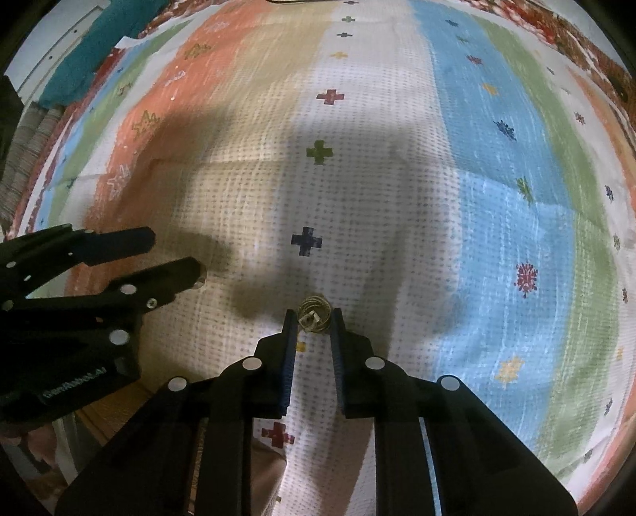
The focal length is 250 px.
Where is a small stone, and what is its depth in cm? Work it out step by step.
Position in the image: (313, 313)
Endpoints: (313, 332), (316, 295)
Size in pixels = √((316 - 313)² + (332 - 295)²) = 37 px
Actual size ≈ 1.9 cm
Distance from the camera = focal length · actual size / size in pixels = 250 · 1.9 / 37 = 12.8 cm
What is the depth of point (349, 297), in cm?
12.2
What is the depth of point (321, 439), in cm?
10.8
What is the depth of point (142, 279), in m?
0.09
